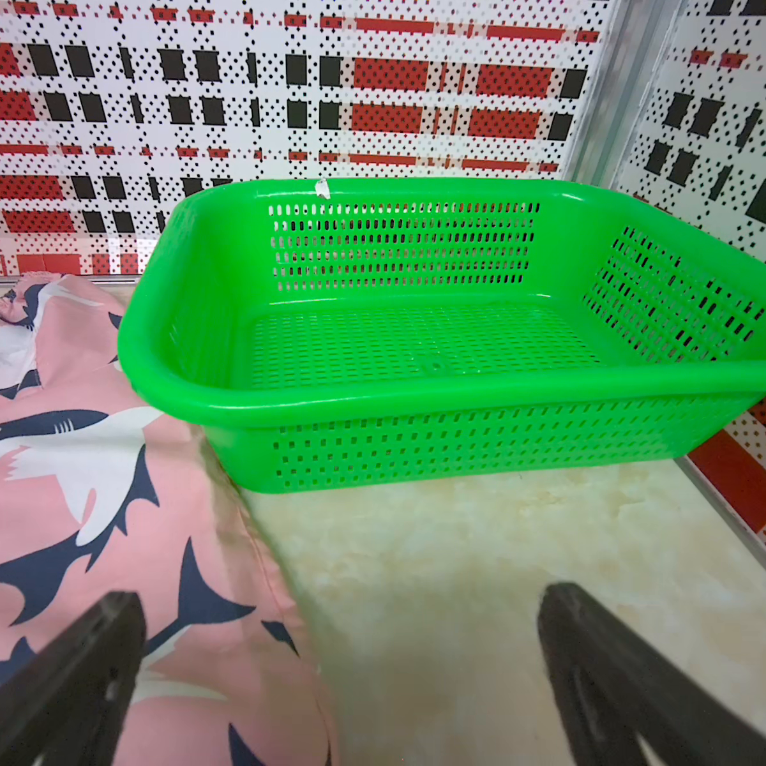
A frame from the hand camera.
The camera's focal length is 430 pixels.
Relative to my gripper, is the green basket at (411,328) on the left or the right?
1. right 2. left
1.
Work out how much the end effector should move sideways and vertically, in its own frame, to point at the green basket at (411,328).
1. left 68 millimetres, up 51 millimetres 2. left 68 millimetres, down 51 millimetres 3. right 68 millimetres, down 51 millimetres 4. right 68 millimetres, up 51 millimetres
3.
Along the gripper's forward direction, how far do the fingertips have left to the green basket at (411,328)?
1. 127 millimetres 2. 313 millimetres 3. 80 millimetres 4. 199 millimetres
2.
